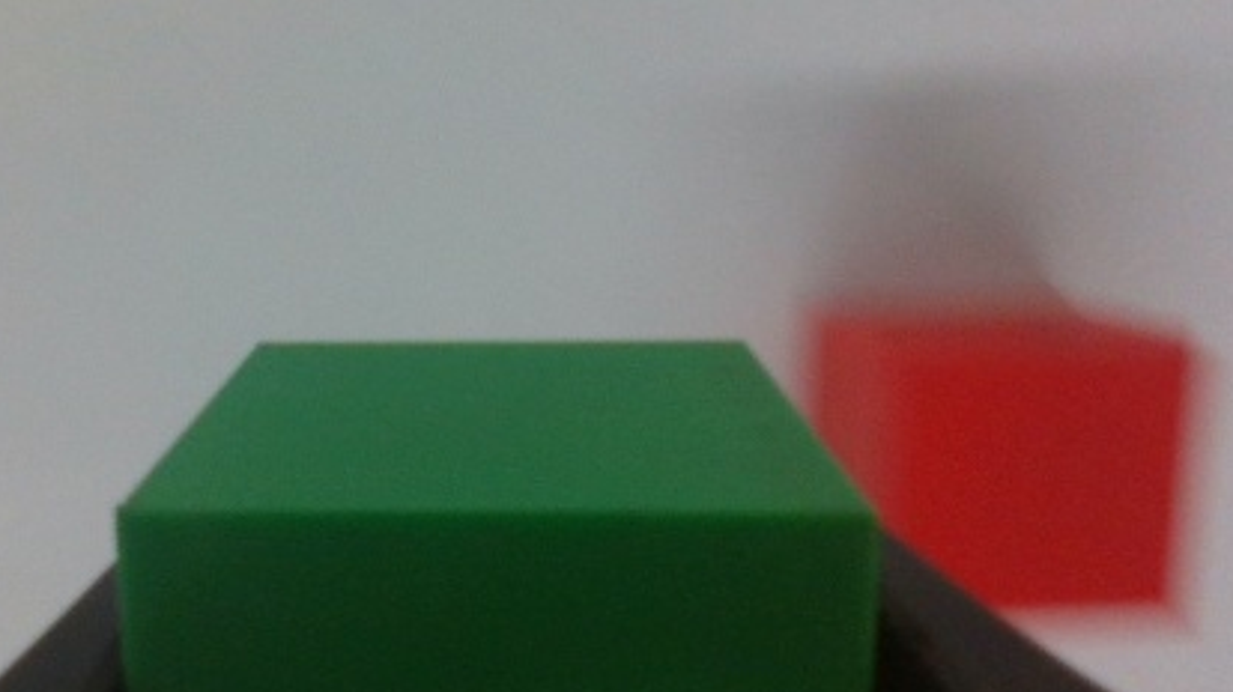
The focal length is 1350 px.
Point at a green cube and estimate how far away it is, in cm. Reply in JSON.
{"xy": [503, 553], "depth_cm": 9.0}
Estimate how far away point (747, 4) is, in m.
0.253
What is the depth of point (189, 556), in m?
0.091
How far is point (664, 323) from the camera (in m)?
0.259
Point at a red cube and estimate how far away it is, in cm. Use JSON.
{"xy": [998, 413], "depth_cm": 20.4}
